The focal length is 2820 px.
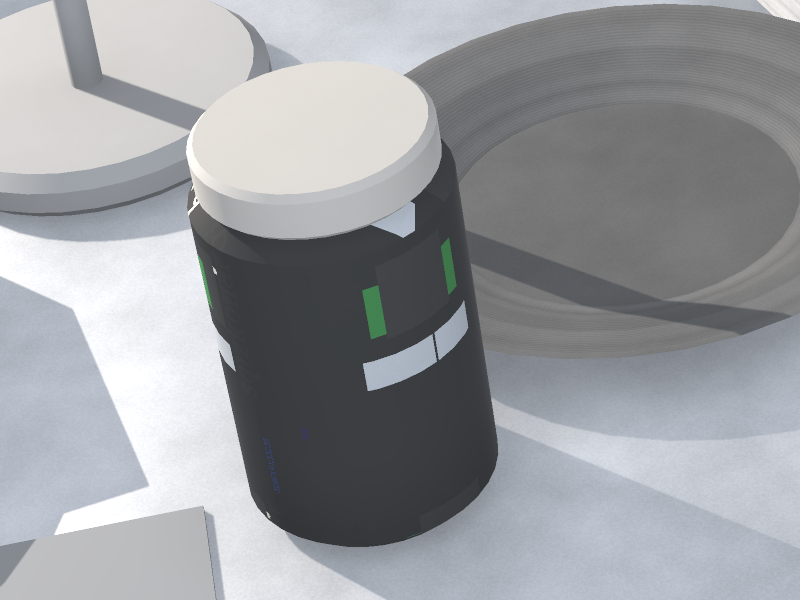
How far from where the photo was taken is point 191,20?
1051 mm

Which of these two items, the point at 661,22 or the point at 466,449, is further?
the point at 661,22

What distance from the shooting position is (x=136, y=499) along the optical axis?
859 millimetres

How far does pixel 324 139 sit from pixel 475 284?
153mm

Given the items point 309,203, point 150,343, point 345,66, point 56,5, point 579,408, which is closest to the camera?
point 309,203

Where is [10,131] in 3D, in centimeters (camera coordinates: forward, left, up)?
(100.6, 13.9, 6.0)

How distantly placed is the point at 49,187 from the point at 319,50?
131 millimetres

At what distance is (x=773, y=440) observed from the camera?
840mm

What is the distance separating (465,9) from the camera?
106.5 cm

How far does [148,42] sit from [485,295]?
20.6 centimetres

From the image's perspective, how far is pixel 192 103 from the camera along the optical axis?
1004mm

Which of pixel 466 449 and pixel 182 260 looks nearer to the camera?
pixel 466 449

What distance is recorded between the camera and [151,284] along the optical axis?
949 mm

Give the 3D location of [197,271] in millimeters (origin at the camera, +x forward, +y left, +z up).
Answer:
(952, 68, 10)

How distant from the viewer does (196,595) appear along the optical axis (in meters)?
0.817

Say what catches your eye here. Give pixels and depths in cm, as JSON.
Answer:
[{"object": "plate", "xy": [626, 176], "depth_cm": 95.4}]

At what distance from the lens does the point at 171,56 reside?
103.2 centimetres

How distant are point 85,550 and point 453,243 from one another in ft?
0.498
